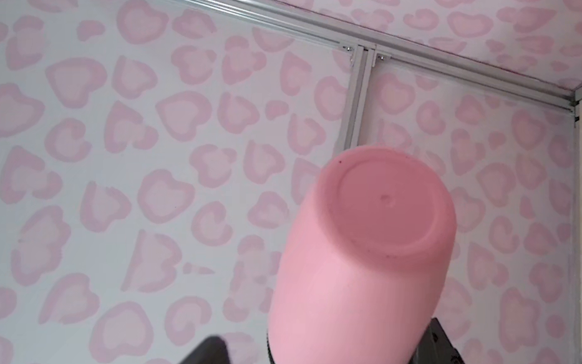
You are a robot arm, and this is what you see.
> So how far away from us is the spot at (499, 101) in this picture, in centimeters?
70.2 cm.
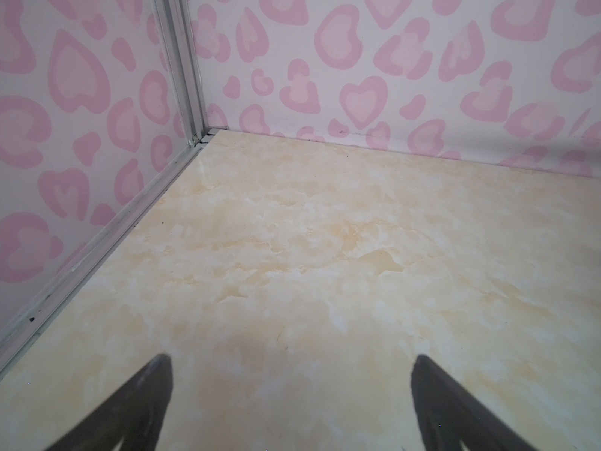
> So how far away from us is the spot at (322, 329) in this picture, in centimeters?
20.5 cm.
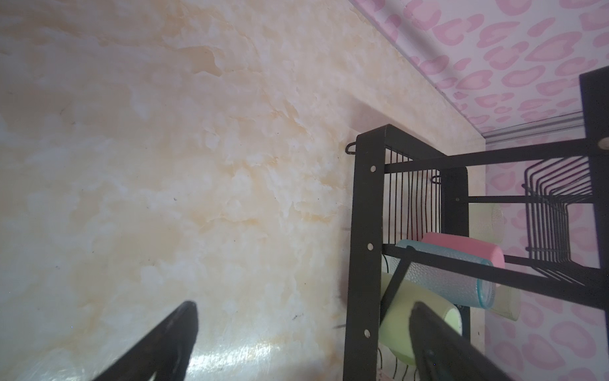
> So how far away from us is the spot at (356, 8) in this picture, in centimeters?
41.0 cm.
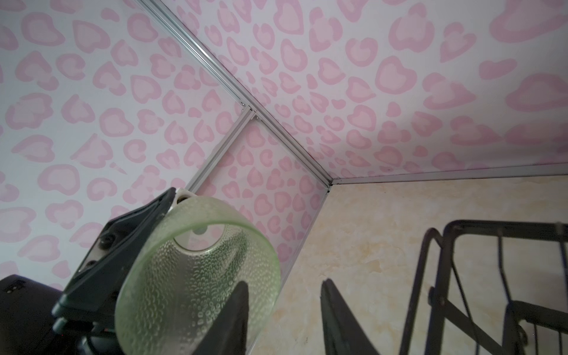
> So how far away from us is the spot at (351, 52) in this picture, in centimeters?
38.2 cm.
